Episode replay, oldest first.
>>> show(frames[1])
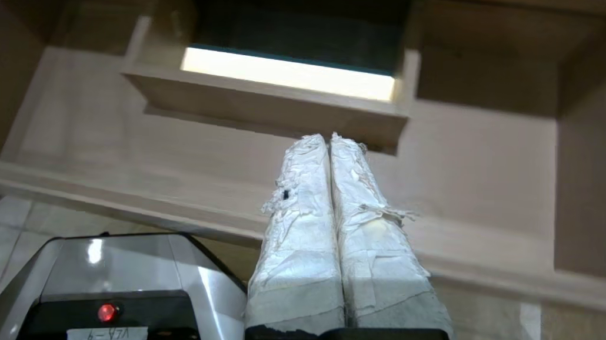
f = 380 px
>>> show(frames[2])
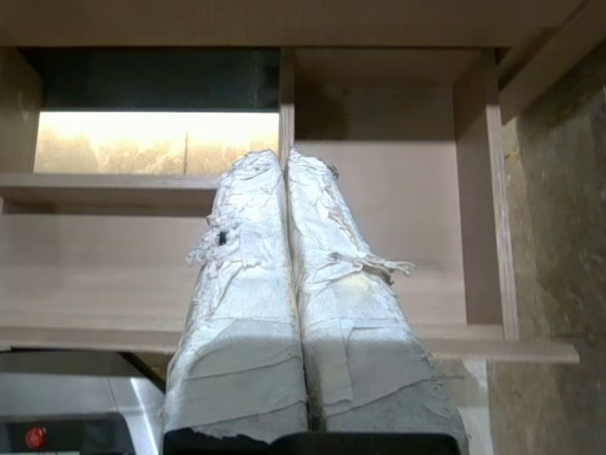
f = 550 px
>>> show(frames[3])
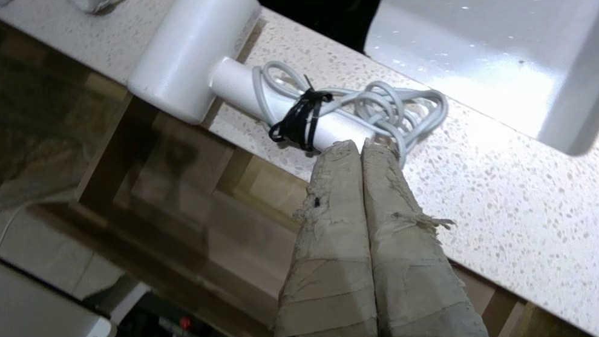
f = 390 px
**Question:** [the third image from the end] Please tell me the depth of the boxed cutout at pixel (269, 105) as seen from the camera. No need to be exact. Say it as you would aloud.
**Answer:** fifty-five centimetres

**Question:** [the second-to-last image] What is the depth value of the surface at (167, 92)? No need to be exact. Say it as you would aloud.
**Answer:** eighty-nine centimetres

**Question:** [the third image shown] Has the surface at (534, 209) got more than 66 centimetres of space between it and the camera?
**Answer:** no

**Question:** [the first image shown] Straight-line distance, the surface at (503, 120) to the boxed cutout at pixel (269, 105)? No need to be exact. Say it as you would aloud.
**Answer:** thirty-nine centimetres

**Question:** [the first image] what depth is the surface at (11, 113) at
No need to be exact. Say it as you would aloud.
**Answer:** sixty-six centimetres

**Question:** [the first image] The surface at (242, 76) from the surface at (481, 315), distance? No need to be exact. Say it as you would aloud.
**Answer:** sixty-eight centimetres

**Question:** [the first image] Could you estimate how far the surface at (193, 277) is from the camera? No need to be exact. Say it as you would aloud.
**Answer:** fifty-nine centimetres

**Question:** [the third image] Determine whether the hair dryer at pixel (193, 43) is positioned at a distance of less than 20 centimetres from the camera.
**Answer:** no

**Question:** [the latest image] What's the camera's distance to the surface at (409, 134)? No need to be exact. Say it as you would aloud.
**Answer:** thirty-one centimetres

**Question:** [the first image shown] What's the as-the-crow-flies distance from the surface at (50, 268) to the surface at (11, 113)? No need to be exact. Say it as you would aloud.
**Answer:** twenty-nine centimetres

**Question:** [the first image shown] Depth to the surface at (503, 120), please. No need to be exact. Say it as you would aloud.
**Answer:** sixty-three centimetres

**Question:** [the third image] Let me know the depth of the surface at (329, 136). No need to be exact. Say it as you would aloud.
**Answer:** thirty-one centimetres

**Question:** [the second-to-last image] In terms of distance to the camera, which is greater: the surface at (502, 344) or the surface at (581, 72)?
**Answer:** the surface at (581, 72)

